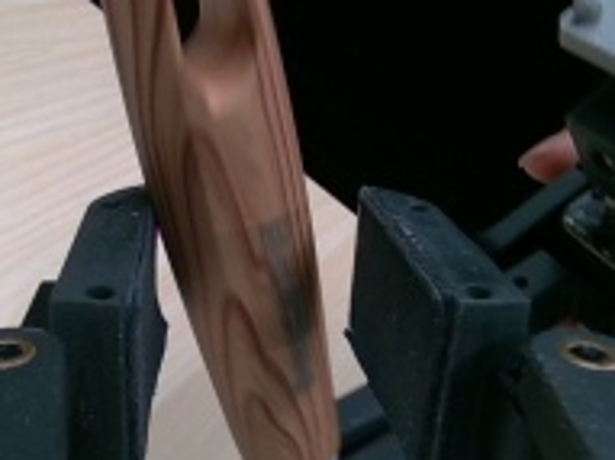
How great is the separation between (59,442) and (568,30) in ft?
0.41

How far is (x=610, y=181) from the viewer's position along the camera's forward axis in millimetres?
160

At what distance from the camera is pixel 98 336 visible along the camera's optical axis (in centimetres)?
7.6

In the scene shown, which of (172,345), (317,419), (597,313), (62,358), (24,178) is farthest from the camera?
(24,178)

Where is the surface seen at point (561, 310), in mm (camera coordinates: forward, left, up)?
(184, -63, -20)

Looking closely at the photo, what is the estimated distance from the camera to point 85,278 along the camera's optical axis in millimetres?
81

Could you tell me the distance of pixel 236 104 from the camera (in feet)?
0.31

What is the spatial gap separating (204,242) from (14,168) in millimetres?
311

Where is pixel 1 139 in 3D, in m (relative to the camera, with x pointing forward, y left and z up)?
(0.383, 0.176, 0.052)

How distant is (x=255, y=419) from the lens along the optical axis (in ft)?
0.45

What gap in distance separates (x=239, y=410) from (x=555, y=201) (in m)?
0.10

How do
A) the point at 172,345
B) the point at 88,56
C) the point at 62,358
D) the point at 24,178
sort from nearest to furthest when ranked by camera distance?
the point at 62,358 → the point at 172,345 → the point at 24,178 → the point at 88,56

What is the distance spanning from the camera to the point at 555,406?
0.07 m

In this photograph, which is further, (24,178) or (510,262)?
(24,178)

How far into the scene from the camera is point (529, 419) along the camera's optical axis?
0.251ft

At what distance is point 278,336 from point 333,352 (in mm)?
287

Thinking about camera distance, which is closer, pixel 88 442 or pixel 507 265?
pixel 88 442

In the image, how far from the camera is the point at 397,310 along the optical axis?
96mm

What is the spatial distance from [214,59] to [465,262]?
43mm

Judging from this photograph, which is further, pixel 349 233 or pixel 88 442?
pixel 349 233

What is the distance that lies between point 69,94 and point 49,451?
0.42 metres

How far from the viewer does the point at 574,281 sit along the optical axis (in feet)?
0.59

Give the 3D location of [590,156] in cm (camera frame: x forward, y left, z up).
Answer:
(15.8, -5.9, 1.6)
